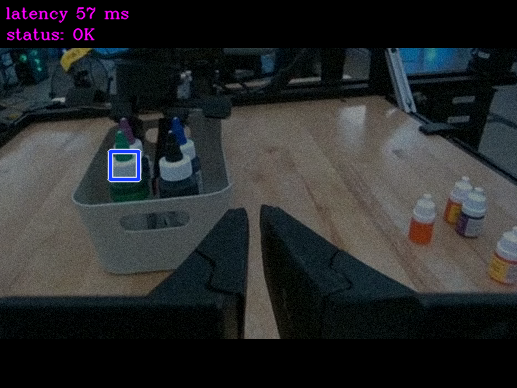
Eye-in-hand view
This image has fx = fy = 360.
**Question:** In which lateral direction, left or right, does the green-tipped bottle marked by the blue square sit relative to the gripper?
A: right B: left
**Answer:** B

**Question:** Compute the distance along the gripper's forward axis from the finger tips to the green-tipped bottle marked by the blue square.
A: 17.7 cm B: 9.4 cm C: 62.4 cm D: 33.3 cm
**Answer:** A

